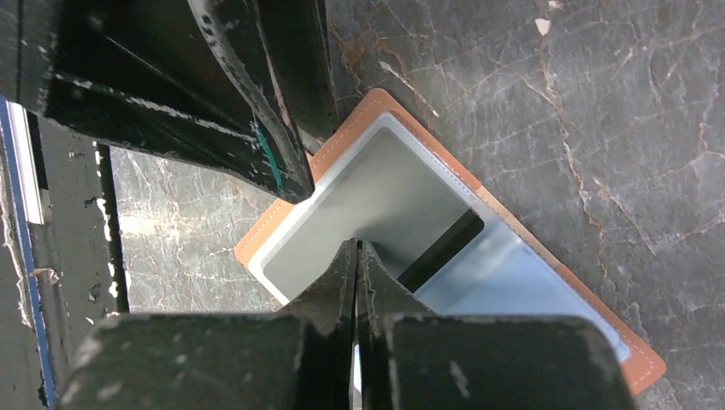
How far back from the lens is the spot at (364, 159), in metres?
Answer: The depth is 0.15 m.
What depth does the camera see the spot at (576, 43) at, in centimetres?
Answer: 13 cm or so.
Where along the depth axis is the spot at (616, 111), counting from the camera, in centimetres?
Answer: Roughly 13 cm.
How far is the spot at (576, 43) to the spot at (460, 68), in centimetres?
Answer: Straight line: 4 cm.
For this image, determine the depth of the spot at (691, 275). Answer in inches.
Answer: It's 5 in away.
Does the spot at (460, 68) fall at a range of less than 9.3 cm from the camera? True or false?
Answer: false
